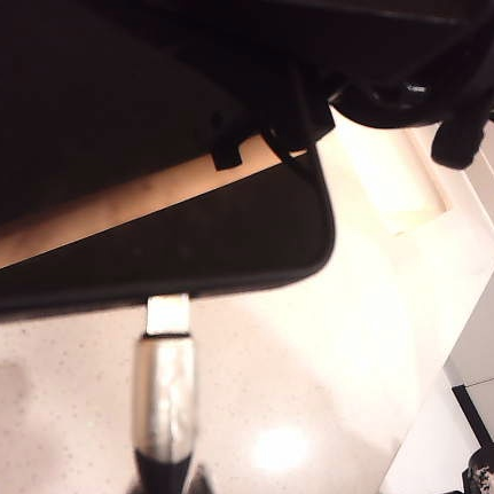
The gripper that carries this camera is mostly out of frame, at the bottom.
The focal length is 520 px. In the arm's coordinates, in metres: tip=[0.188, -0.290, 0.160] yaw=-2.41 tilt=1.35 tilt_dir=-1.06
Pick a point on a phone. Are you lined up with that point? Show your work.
Phone: pixel (77, 138)
Spot straight below the gripper: below the image
Gap right in the image ~ -0.046 m
Gap up in the image ~ 0.033 m
Image right, in the arm's axes = (cos(yaw), sin(yaw)) = (cos(-2.41), sin(-2.41)) = (-0.744, -0.668)
Image up, in the arm's axes = (-sin(yaw), cos(yaw)) = (0.668, -0.744)
Move = gap right * image right + gap up * image up = -0.046 * (-0.744, -0.668) + 0.033 * (0.668, -0.744) = (0.056, 0.006) m
Target = tip + move = (0.188, -0.290) + (0.056, 0.006) = (0.244, -0.284) m
Length of the move = sqrt(0.056**2 + 0.006**2) = 0.056 m
Lined up (within 0.02 m)? 0.056 >= 0.02, so no
